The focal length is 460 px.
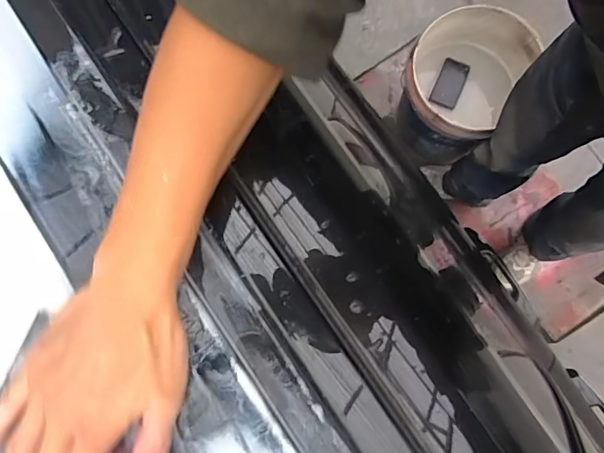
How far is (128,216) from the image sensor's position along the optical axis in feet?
0.885

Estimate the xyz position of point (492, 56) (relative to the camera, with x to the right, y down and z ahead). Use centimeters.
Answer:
(46.8, -42.0, 114.4)

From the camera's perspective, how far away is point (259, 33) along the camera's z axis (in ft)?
0.815

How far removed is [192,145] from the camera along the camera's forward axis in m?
0.265

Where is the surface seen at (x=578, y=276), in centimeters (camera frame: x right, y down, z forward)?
(77.9, 14.2, 130.8)

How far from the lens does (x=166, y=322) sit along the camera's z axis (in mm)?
284

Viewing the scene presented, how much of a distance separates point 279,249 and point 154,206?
11.0 cm

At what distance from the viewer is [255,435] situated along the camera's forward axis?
311mm

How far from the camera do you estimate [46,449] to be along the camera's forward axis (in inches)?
11.02

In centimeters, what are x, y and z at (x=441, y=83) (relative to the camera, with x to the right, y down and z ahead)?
(35.4, -36.4, 117.8)

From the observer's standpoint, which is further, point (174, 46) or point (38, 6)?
point (38, 6)

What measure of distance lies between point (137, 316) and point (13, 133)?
0.592 feet

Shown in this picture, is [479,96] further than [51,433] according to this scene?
Yes

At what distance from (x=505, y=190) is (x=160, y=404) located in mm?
1074

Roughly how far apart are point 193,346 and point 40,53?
262 mm

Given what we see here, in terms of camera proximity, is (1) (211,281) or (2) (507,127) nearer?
(1) (211,281)

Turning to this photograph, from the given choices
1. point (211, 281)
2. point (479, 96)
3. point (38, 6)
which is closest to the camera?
point (211, 281)

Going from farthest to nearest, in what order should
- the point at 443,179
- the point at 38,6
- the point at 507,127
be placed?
the point at 443,179
the point at 507,127
the point at 38,6

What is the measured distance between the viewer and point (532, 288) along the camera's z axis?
1.346m

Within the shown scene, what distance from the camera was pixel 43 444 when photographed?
281 millimetres

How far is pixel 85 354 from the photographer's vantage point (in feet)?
0.912

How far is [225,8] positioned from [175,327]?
0.188 m

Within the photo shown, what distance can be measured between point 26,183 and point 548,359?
35.52 inches
